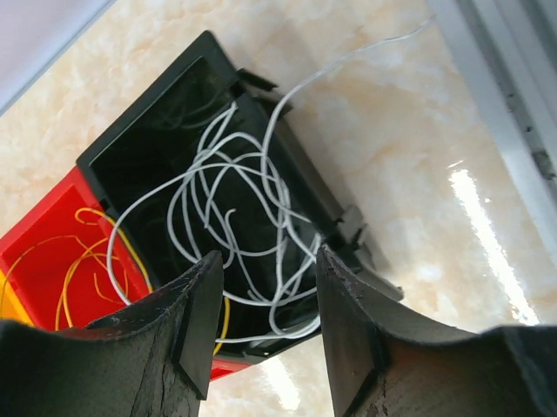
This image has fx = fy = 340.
Prompt: The surface at x=52, y=103 and the surface at x=244, y=139: distance? A rough figure will do.
Response: 8 inches.

Prompt: The surface at x=454, y=354 and the surface at x=495, y=200: distance? A rough figure will do.
Response: 8 inches.

Prompt: The surface at x=337, y=29 and the surface at x=505, y=122: distance? A rough figure will do.
Response: 5 inches.

Prompt: Estimate depth: the surface at x=505, y=122. A rough figure will do.
Response: 8 inches.

